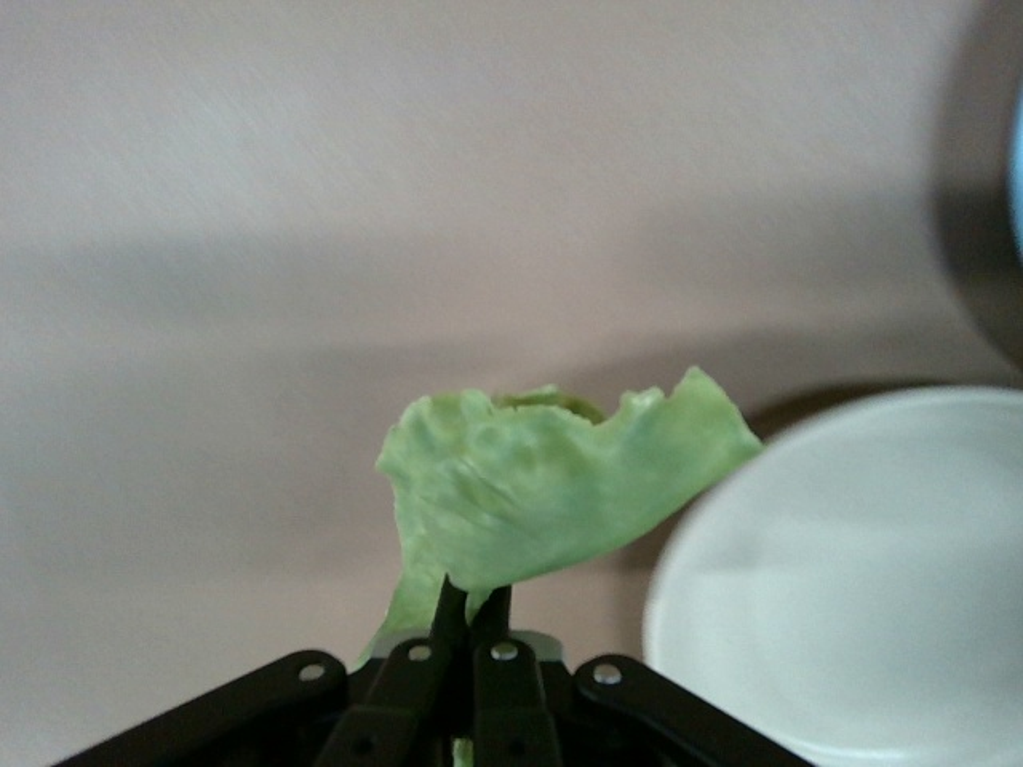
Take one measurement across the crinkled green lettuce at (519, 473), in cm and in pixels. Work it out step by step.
Real size ≈ 4.5 cm
Edges: (479, 390), (565, 567)
Size in pixels = √((565 - 479)² + (567 - 390)²) = 197 px
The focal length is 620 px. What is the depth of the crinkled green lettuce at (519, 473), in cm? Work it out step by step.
Distance = focal length · real size / size in pixels = 620 · 4.5 / 197 = 14.2 cm
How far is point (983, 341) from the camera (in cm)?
21.8
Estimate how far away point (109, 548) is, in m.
0.286
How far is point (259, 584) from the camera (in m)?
0.282
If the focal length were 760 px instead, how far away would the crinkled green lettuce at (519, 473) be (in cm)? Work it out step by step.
Distance = focal length · real size / size in pixels = 760 · 4.5 / 197 = 17.4 cm
